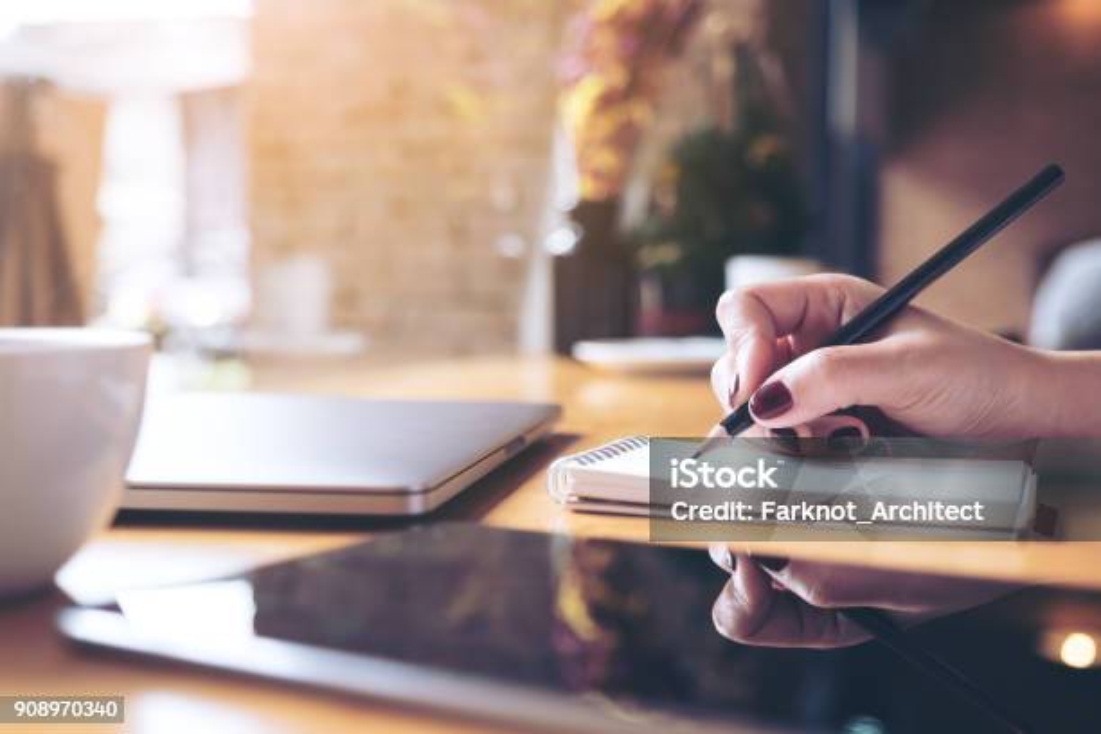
how long is the spiral notebook at (875, 475)
Give it in millimetres.
Roughly 144mm
How wide is the black pen at (916, 279), so I know how far to open the claw? Give it in millimetres.
Roughly 6mm
Distance of the black pen at (916, 279) from the lens? Give it in millimetres.
Roughly 510mm
